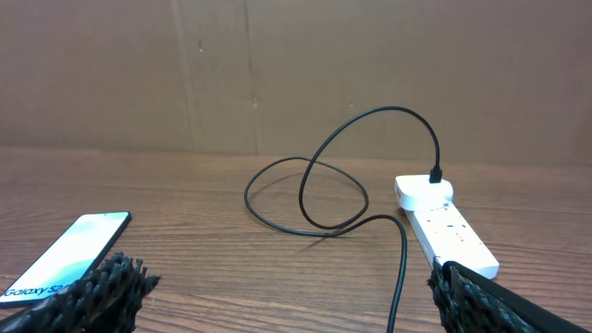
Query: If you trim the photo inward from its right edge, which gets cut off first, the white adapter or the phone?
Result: the white adapter
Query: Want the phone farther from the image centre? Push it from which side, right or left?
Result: right
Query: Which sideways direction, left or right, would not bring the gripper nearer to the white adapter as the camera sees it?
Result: left
